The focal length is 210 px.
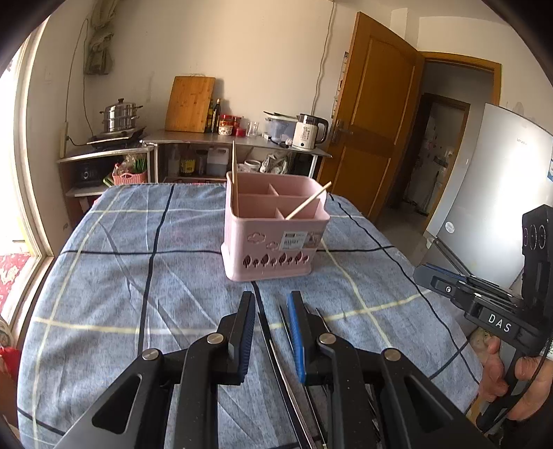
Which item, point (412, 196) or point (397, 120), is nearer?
point (397, 120)

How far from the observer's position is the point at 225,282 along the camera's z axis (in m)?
0.303

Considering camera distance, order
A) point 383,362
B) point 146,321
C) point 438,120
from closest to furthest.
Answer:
point 383,362 < point 146,321 < point 438,120

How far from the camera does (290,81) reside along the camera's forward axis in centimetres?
142.6

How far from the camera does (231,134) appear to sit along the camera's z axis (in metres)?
1.431

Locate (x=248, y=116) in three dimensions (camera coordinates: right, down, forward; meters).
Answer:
(-0.213, -0.843, 1.499)

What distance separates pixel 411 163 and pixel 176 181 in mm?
3181

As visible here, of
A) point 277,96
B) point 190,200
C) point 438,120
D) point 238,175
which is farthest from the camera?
point 438,120

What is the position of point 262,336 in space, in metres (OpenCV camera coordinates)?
(-0.017, 0.139, 0.240)

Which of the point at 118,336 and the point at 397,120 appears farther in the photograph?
the point at 397,120

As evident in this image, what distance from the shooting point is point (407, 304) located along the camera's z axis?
328 millimetres

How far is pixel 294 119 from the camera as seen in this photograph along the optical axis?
136.2 cm

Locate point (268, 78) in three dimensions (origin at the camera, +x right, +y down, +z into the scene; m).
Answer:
(-0.059, -1.132, 1.373)

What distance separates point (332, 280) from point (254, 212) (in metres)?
0.175

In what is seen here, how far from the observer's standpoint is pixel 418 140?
8.419 feet

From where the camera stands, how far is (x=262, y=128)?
158.2 centimetres

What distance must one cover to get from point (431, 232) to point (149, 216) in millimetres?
3088

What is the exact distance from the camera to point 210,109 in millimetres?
1358

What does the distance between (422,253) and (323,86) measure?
203.8cm

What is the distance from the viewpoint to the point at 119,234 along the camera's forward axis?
1.102 ft

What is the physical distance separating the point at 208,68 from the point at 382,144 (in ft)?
4.874

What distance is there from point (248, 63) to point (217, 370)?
1.766m

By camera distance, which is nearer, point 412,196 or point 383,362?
point 383,362
